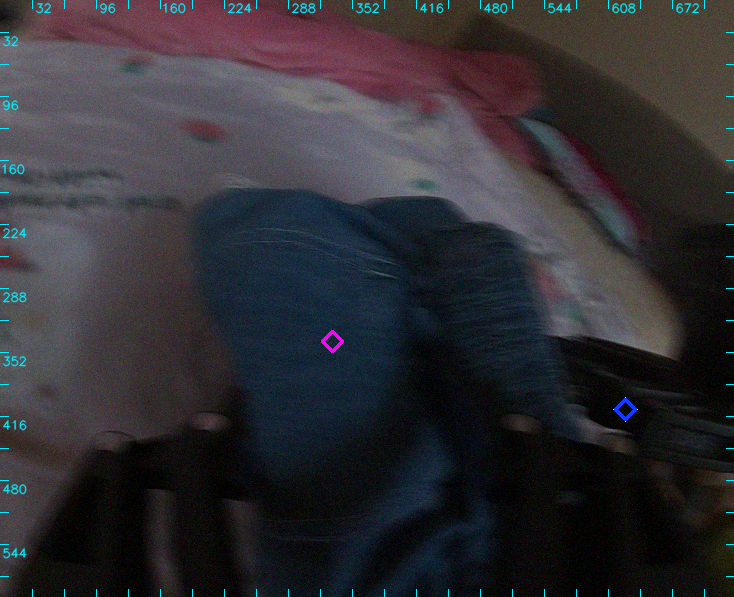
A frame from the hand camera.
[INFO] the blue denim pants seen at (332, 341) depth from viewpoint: 10.1 cm
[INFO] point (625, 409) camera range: 9.3 cm
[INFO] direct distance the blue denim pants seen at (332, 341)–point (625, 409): 10.6 cm
